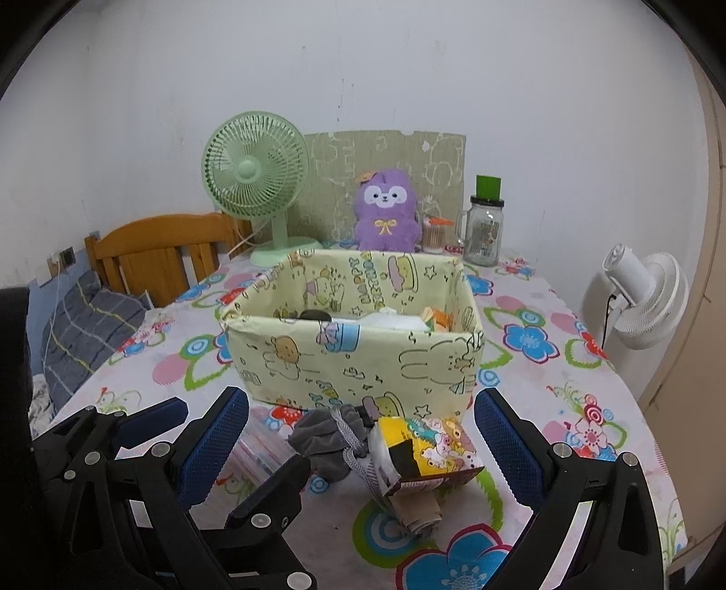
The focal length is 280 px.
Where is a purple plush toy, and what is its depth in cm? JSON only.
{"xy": [386, 213], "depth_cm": 53.7}
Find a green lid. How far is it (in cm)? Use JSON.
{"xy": [488, 188], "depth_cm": 46.2}
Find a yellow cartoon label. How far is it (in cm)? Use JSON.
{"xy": [421, 454], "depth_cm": 15.4}
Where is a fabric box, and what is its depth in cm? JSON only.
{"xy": [354, 336], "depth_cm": 17.6}
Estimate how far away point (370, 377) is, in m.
0.193
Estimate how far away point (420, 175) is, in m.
0.592
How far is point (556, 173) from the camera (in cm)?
51.3
